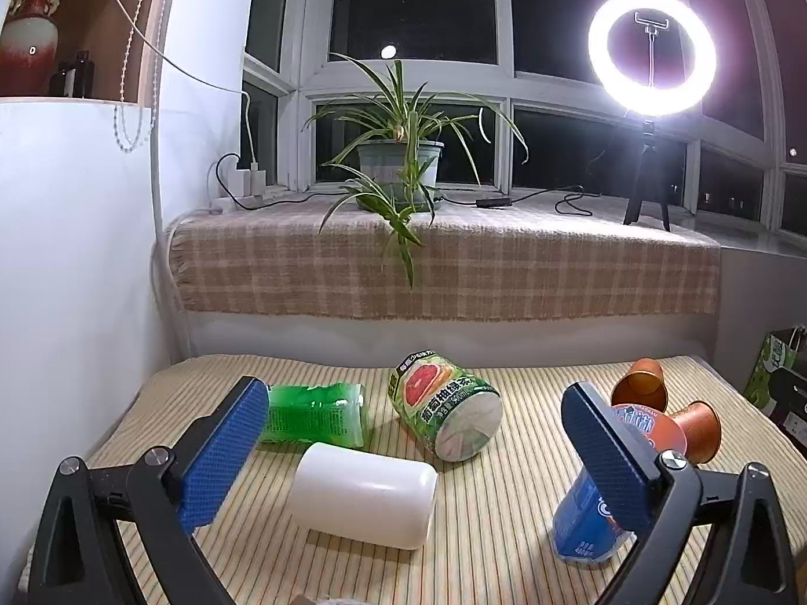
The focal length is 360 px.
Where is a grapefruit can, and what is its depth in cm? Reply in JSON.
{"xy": [449, 407], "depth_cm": 28.6}
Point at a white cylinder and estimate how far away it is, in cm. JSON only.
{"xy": [362, 497], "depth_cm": 20.6}
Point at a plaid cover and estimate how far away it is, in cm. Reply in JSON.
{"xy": [523, 261], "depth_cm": 46.6}
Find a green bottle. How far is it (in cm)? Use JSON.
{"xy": [301, 413], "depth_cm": 30.7}
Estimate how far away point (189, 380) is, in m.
0.419
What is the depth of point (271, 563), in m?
0.193
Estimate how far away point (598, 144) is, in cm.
115.1
